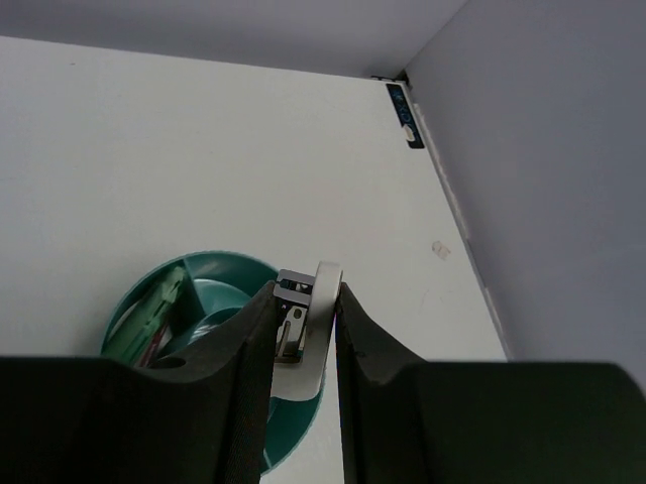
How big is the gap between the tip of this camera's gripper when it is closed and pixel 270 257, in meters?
0.254

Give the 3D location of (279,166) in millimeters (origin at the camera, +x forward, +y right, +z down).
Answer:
(441, -49, -91)

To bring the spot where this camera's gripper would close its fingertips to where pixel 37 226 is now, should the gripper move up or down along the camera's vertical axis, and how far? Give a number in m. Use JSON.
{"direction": "up", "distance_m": 0.034}

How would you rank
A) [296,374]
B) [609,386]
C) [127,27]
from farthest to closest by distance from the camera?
[127,27] > [296,374] > [609,386]

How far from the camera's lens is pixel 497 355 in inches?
20.54

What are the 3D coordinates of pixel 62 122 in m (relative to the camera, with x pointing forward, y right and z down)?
(0.338, -0.226, -0.109)

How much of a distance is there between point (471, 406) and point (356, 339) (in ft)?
0.200

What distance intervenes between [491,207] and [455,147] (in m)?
0.106

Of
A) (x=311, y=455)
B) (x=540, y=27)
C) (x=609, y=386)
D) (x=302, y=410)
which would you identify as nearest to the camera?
(x=609, y=386)

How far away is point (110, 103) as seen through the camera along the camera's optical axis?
366mm

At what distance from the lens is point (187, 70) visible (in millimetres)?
420

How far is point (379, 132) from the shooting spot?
1.793 feet

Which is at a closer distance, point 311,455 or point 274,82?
point 311,455

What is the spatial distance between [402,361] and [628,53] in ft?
1.602

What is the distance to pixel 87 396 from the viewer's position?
0.115 feet

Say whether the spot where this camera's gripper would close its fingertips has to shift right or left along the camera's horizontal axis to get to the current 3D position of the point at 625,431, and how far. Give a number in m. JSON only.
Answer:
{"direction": "right", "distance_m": 0.030}

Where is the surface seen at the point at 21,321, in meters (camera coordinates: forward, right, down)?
(0.281, -0.217, 0.053)

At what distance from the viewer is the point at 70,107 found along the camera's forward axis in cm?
34.6

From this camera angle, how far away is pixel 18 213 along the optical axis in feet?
0.988

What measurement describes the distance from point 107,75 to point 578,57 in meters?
0.497

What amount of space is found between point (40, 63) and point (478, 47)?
0.509 metres

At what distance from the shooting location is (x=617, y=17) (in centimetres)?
40.1

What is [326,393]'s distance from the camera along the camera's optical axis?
38.2 cm

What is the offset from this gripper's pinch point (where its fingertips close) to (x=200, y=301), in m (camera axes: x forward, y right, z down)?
(0.107, -0.073, 0.018)

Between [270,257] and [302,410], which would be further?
[270,257]

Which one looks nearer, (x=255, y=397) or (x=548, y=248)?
(x=255, y=397)

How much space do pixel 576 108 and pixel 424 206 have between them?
20.6 cm
